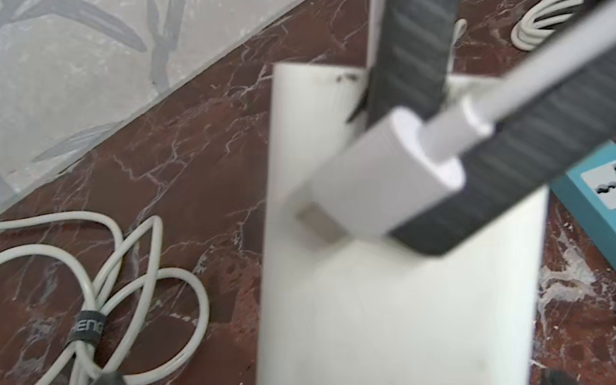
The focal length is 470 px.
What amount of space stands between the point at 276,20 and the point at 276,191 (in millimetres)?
591

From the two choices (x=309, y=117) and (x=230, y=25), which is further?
(x=230, y=25)

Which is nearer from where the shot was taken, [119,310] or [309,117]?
[309,117]

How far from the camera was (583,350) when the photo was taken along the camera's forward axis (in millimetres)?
315

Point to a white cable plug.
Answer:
[382, 179]

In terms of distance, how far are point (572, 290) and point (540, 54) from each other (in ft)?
1.09

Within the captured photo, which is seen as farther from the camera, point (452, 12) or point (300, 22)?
point (300, 22)

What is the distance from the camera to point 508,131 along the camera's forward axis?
59 mm

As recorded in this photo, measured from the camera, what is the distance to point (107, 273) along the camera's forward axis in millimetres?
418

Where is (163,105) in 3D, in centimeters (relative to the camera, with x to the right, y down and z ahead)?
(-17.1, -9.9, 56.7)

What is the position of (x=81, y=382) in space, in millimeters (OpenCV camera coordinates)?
(-159, 123, 366)

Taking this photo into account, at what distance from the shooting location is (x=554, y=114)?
0.186ft

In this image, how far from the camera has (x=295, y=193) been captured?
7.7cm

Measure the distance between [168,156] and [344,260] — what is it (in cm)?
46.3

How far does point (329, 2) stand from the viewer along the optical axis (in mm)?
624

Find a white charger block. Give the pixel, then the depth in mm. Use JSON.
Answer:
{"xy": [392, 328], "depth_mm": 78}

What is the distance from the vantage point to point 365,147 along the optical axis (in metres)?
0.06

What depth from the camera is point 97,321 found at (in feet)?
1.30

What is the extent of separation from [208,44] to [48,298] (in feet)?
1.12
